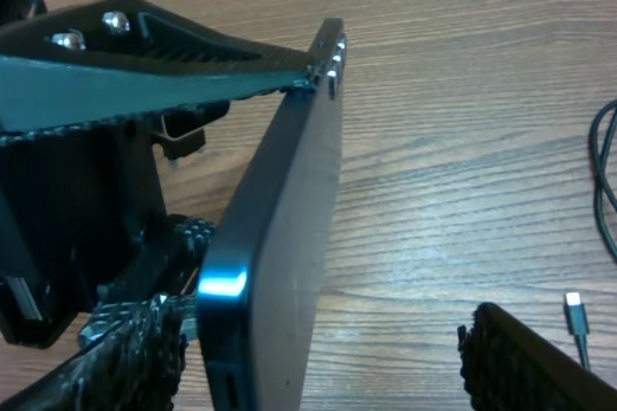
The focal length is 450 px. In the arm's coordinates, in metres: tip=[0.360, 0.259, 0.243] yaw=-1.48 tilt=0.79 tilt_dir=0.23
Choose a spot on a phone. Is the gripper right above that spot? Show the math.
Phone: pixel (273, 231)
Going straight down, the gripper lands at: (381, 325)
Offset right in the image ~ -0.006 m
Offset up in the image ~ 0.014 m
Image right, in the arm's axes = (cos(yaw), sin(yaw)) = (cos(-1.48), sin(-1.48)) = (0.091, -0.996)
Image up, in the arm's axes = (-sin(yaw), cos(yaw)) = (0.996, 0.091)
Move = offset right * image right + offset up * image up = -0.006 * (0.091, -0.996) + 0.014 * (0.996, 0.091) = (0.013, 0.007) m
New position = tip + move = (0.360, 0.259) + (0.013, 0.007) = (0.373, 0.266) m
Length of the move = sqrt(0.013**2 + 0.007**2) = 0.015 m
Lined up (within 0.02 m)? 0.015 < 0.02, so yes
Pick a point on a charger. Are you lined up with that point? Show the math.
Charger: pixel (599, 175)
Going straight down, the gripper lands at: (381, 325)
Offset right in the image ~ 0.166 m
Offset up in the image ~ 0.105 m
Image right, in the arm's axes = (cos(yaw), sin(yaw)) = (cos(-1.48), sin(-1.48)) = (0.091, -0.996)
Image up, in the arm's axes = (-sin(yaw), cos(yaw)) = (0.996, 0.091)
Move = offset right * image right + offset up * image up = 0.166 * (0.091, -0.996) + 0.105 * (0.996, 0.091) = (0.120, -0.156) m
New position = tip + move = (0.360, 0.259) + (0.120, -0.156) = (0.480, 0.103) m
Length of the move = sqrt(0.120**2 + (-0.156)**2) = 0.197 m
Lined up (within 0.02 m)? 0.197 >= 0.02, so no
